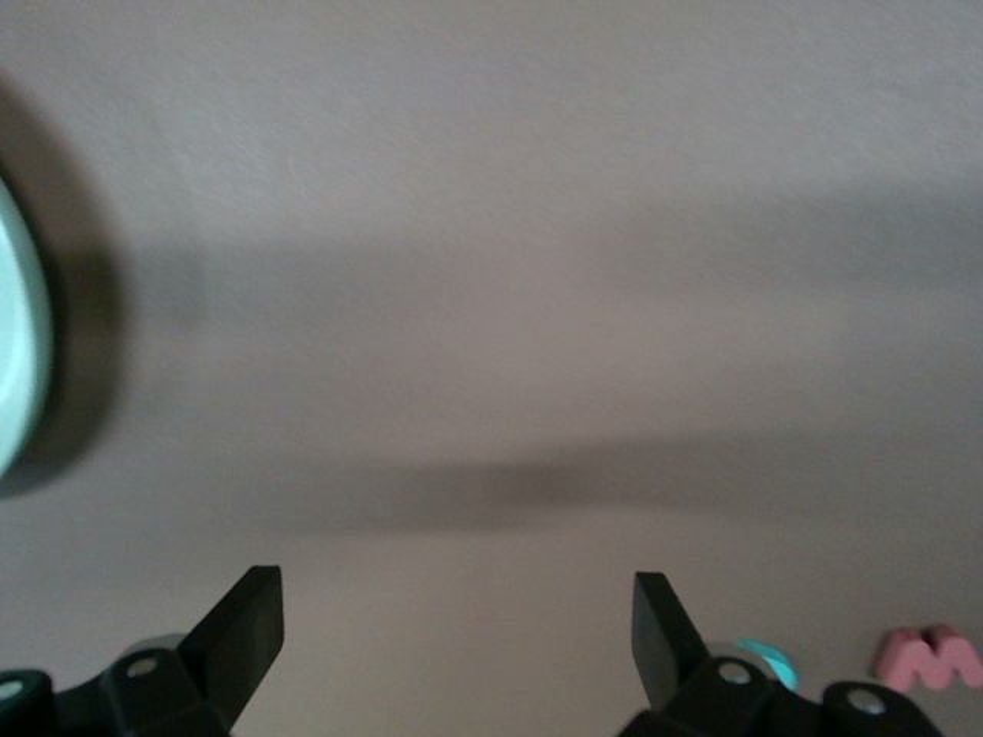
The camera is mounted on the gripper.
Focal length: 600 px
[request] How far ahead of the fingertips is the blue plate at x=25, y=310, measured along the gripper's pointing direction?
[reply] 4.6 cm
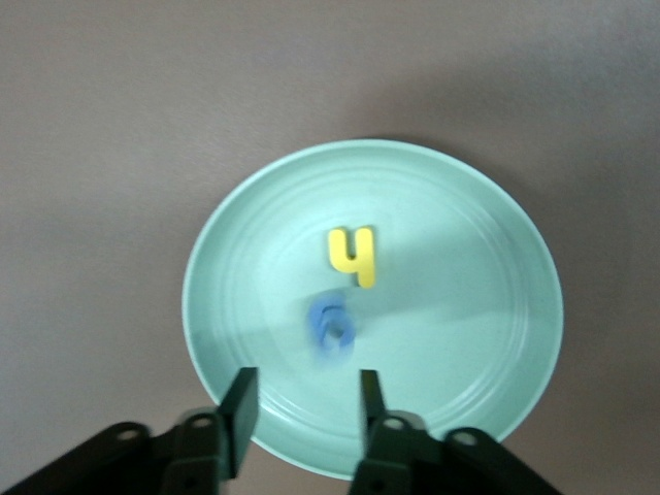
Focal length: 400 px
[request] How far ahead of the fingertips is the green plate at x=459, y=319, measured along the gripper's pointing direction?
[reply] 6.5 cm
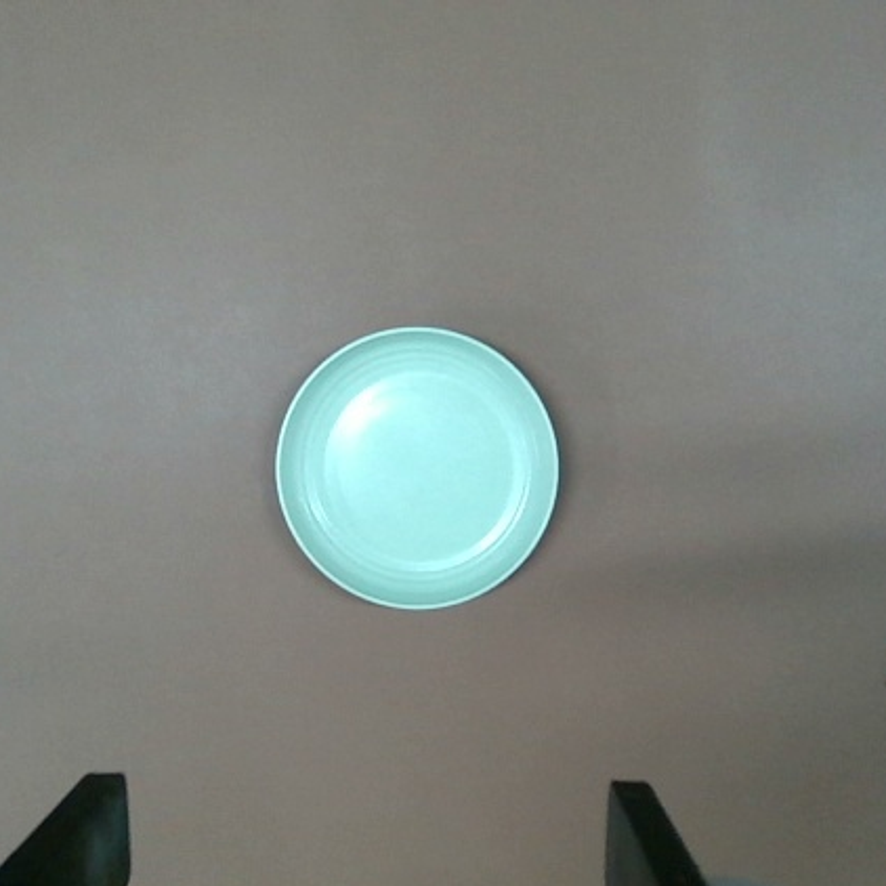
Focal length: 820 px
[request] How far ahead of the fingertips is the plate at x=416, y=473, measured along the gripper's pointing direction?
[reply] 43.9 cm
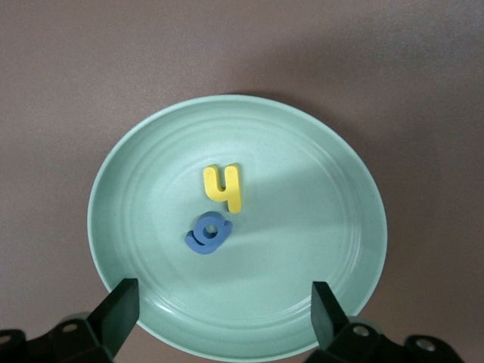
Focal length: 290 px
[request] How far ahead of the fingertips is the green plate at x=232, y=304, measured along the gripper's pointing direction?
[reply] 6.9 cm
